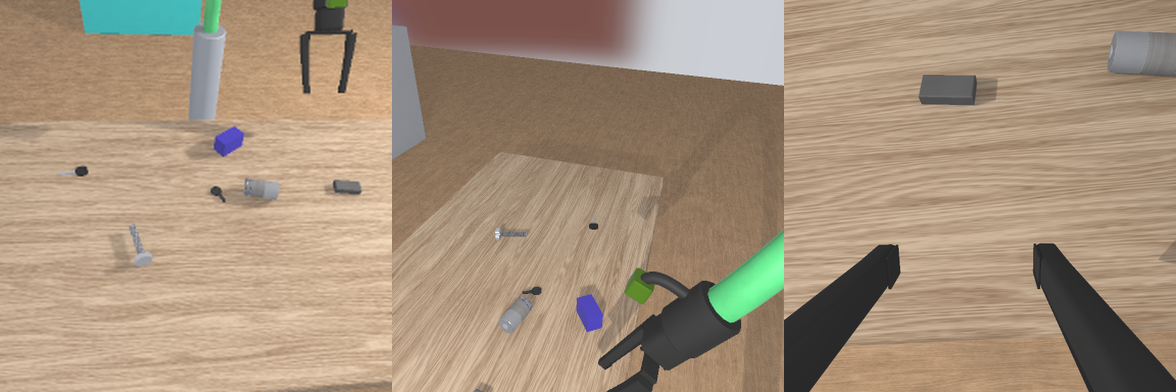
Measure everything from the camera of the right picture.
### What distance along the pointing axis separates the jaws from the battery? Answer in mm.
150

### How distant is the block from the gripper fingertips? Answer in mm.
190

### How far do the fingertips need to slide left or right to match up with the battery? Answer in mm. Use signs: + is left.
-134

